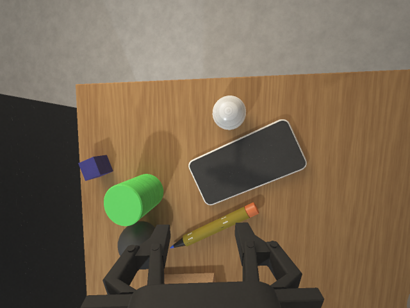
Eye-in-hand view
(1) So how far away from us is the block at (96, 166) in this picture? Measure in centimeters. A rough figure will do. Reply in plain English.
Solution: The z-distance from the camera to the block at (96, 166) is 26 cm.
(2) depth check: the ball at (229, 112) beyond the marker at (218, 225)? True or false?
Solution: false
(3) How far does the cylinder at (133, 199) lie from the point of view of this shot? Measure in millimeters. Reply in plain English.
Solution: In camera coordinates, the cylinder at (133, 199) has a depth of 217 mm.
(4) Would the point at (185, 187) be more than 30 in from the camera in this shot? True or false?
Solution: false
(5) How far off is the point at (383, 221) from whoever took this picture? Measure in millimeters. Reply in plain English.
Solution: Measured from the camera, the point at (383, 221) is 229 mm away.
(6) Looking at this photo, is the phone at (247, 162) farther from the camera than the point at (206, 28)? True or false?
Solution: false
